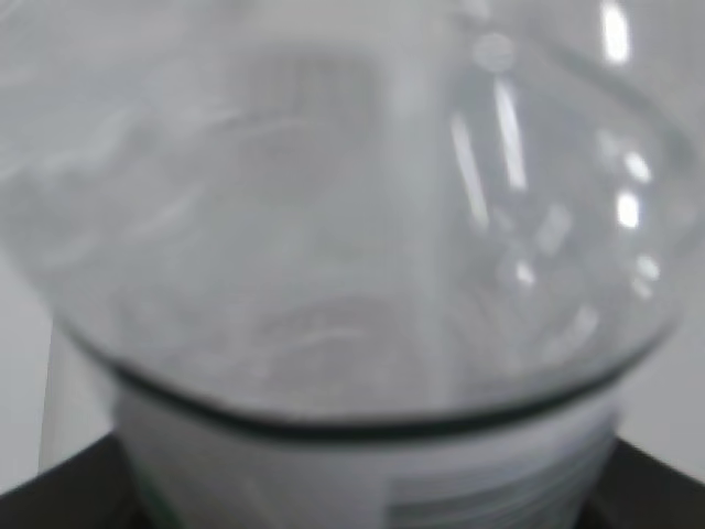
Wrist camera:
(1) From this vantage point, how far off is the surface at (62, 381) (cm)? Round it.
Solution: 41 cm.
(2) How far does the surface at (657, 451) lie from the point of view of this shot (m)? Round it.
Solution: 0.32 m.
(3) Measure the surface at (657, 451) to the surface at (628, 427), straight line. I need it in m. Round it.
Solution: 0.02 m.
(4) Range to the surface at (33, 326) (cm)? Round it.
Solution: 42 cm.
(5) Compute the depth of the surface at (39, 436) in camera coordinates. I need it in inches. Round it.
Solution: 16 in.
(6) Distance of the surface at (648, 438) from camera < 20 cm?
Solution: No.
